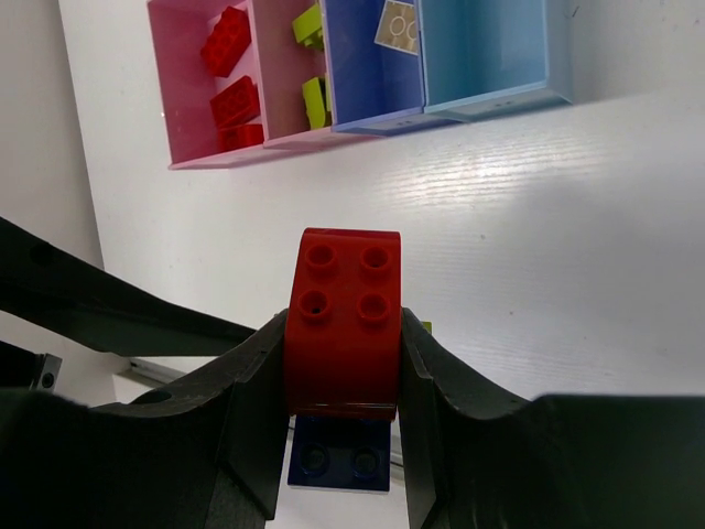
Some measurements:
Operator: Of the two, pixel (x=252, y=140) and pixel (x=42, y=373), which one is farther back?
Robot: pixel (x=252, y=140)
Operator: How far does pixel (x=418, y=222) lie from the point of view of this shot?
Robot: 36.9cm
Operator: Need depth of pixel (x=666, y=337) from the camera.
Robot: 27.5cm
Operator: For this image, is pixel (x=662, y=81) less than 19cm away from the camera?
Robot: nope
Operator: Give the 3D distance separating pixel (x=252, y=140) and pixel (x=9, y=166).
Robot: 47.8cm
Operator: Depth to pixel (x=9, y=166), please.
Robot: 65.6cm
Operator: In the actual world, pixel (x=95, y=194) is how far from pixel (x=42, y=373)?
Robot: 66.0cm
